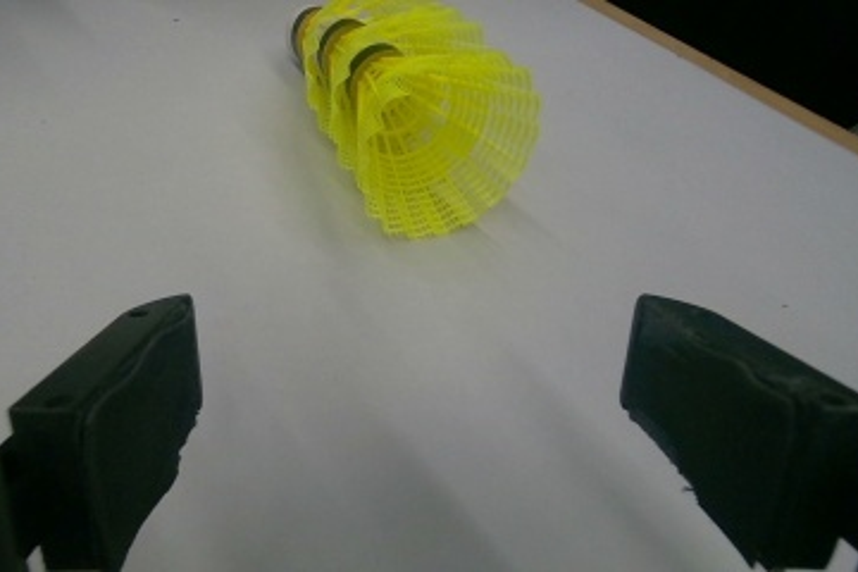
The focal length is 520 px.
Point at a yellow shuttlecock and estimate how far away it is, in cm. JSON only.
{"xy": [408, 144], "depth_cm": 19.8}
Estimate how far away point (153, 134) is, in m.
0.195
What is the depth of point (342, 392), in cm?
13.8
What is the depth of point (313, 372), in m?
0.140
